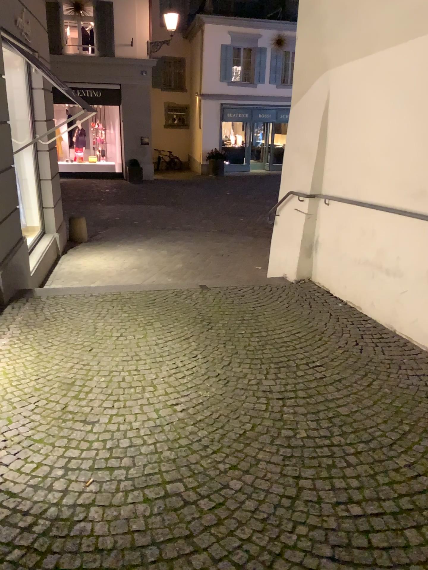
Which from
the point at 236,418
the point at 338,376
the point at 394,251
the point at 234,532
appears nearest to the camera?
the point at 234,532

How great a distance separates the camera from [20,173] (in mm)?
4645

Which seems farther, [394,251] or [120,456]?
[394,251]

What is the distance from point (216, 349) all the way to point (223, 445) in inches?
42.5

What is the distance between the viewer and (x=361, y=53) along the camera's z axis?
367 centimetres

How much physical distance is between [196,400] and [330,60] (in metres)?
3.30

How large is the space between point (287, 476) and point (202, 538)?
468 mm

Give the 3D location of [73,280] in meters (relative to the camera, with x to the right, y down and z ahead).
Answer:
(-1.36, 0.02, 4.60)

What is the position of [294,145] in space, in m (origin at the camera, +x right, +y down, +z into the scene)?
(0.84, -1.39, 4.87)

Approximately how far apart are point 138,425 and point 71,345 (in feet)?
3.67

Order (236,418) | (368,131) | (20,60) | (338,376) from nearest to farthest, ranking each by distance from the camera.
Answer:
(236,418)
(338,376)
(368,131)
(20,60)

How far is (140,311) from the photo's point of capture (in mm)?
3846

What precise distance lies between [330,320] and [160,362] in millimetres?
1450

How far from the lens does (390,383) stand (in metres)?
2.68

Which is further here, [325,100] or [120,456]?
[325,100]

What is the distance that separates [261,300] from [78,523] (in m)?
2.77

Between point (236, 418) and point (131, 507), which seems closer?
point (131, 507)

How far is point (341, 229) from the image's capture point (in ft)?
13.5

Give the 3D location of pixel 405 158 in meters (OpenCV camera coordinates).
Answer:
(1.30, -0.81, 3.17)

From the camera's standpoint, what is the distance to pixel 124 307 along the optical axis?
394 centimetres

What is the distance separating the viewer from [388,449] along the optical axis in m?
2.09

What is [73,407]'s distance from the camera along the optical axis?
236cm

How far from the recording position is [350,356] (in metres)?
3.04
